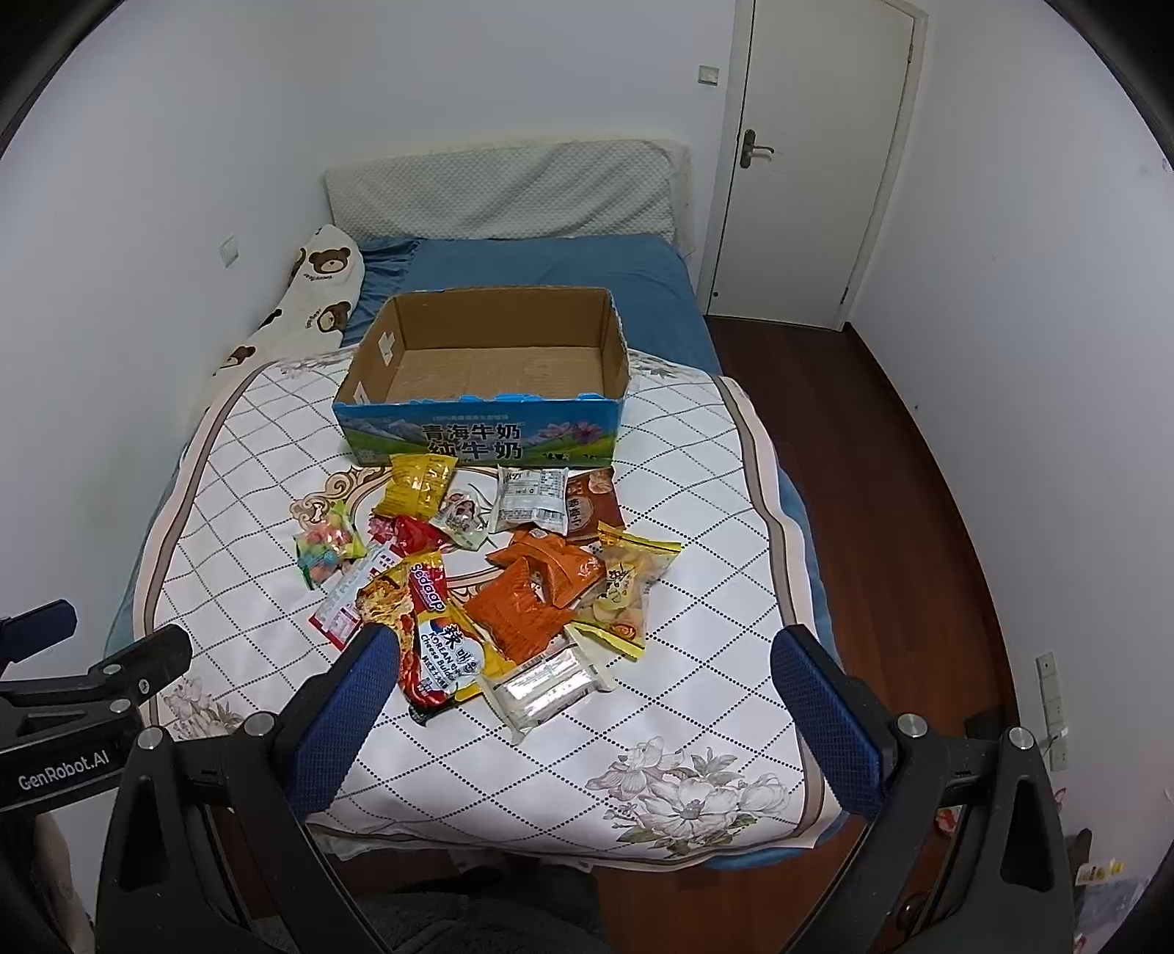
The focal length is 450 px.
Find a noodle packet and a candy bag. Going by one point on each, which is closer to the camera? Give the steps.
Noodle packet: at (527, 494), depth ≈ 52.9 cm
Candy bag: at (613, 617), depth ≈ 43.4 cm
Compare the depths: 43.4 < 52.9
Answer: candy bag
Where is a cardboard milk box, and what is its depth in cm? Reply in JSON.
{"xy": [478, 376], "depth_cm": 65.6}
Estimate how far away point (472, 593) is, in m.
0.47
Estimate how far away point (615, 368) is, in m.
0.58
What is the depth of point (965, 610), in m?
1.25
